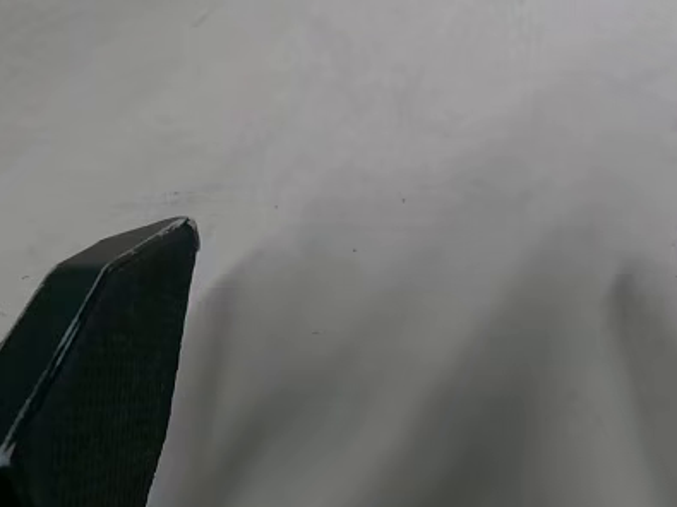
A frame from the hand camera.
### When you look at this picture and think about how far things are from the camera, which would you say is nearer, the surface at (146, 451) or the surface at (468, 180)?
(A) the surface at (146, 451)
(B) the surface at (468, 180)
(A) the surface at (146, 451)

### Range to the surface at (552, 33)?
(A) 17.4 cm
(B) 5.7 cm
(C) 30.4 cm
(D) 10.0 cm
(A) 17.4 cm

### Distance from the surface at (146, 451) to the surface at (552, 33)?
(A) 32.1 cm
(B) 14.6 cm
(B) 14.6 cm

